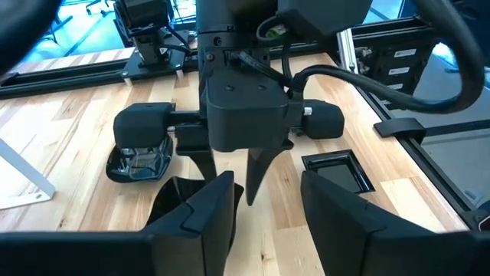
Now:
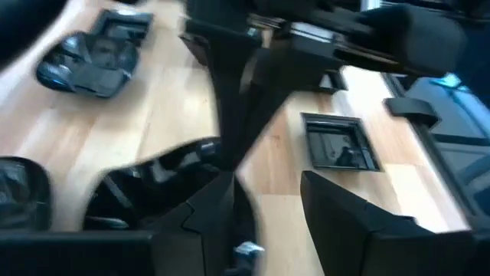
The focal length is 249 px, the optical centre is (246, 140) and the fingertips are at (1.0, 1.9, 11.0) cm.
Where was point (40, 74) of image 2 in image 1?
[110, 173]
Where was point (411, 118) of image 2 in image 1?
[400, 136]
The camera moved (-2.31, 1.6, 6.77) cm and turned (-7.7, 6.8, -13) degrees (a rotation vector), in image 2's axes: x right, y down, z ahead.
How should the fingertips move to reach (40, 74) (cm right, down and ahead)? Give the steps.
Match in image 1: (110, 173)
Lens distortion: small
Without the rotation = (110, 173) rotated by (7.7, -6.8, 13) degrees = (69, 104)
Disparity in y = 104 − 74 = 30 px
Pixels from centre = 104 − 140 = -36 px
Depth = (focal length × move down − pixels from centre × move ahead) ÷ disparity = (249 × 1.6 − (-36) × 6.77) ÷ 30 = (398.4 − (-243.72)) ÷ 30 = 642.12 ÷ 30 = 21.4 cm
Right of the camera ≈ -18.0 cm
Down from the camera ≈ -5.7 cm
From the fingertips = (right, down, depth) − fingertips = (-18.0, -5.7, 21.4) − (1.0, 1.9, 11.0) = (-19.0, -7.6, 10.4) cm
Would closing now pinch that exact spot? no
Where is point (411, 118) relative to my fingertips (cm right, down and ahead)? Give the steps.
Match in image 1: (400, 136)
Lens distortion: small
Without the rotation = (400, 136) rotated by (7.7, -6.8, 13) degrees = (363, 133)
Disparity in x = 363 − 411 = -48 px
Pixels from centre = 363 − 246 = 117 px
Depth = (focal length × move right − pixels from centre × move ahead) ÷ disparity = (249 × (-2.31) − 117 × 6.77) ÷ (-48) = (-575.19 − 792.09) ÷ (-48) = -1367.28 ÷ (-48) = 28.5 cm
Right of the camera ≈ 19.1 cm
Down from the camera ≈ -2.6 cm
From the fingertips = (right, down, depth) − fingertips = (19.1, -2.6, 28.5) − (1.0, 1.9, 11.0) = (18.1, -4.5, 17.5) cm
Would closing now pinch that exact spot? no
